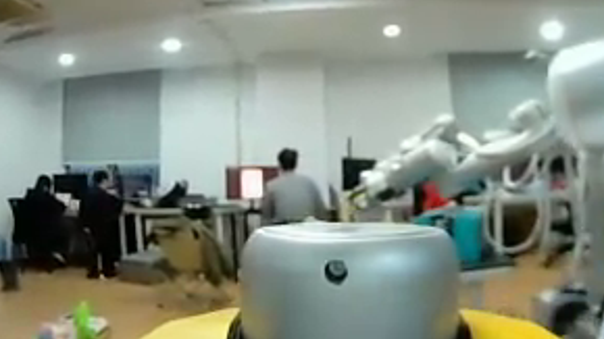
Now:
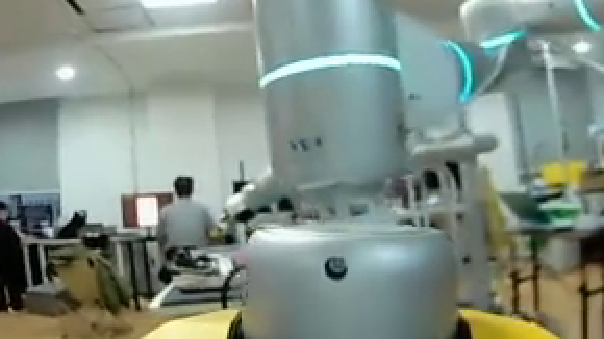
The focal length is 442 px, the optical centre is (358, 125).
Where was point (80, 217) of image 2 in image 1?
[180, 187]
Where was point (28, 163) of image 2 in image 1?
[127, 133]
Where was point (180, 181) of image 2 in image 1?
[284, 155]
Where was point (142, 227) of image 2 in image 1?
[245, 199]
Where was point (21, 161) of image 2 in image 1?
[120, 131]
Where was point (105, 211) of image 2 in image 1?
[207, 182]
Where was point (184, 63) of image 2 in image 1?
[294, 38]
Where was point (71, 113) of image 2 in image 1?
[175, 85]
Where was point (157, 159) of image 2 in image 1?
[263, 131]
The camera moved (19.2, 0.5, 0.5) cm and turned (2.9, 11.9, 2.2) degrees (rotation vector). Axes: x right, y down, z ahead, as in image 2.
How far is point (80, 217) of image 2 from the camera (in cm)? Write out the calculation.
Match in image 1: (180, 187)
Lens distortion: too large to triangulate
Depth by eye ≈ 404.2 cm
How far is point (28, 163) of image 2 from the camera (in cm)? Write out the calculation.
Match in image 1: (127, 133)
Lens distortion: too large to triangulate
Depth by eye ≈ 413.8 cm
